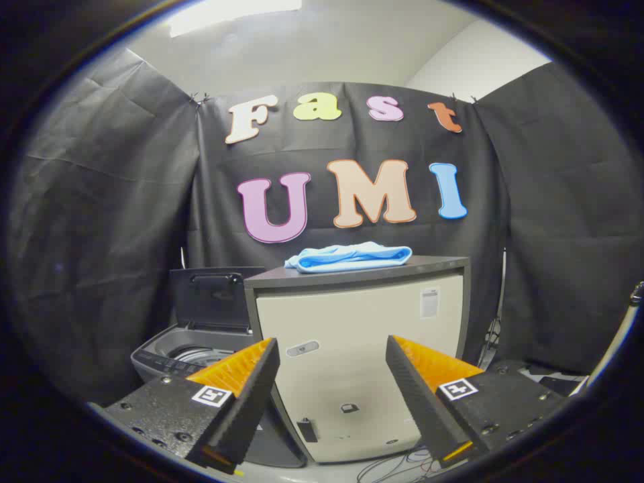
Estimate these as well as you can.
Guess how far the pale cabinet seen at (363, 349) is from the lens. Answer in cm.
approx. 31.5 cm
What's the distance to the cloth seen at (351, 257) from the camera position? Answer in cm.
approx. 36.8 cm
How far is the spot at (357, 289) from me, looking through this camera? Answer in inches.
approx. 12.8 in
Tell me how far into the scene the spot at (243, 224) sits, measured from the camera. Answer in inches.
approx. 34.4 in
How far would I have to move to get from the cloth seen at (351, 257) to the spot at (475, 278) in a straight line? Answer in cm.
approx. 86.1 cm
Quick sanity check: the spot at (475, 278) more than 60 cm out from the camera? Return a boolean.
true
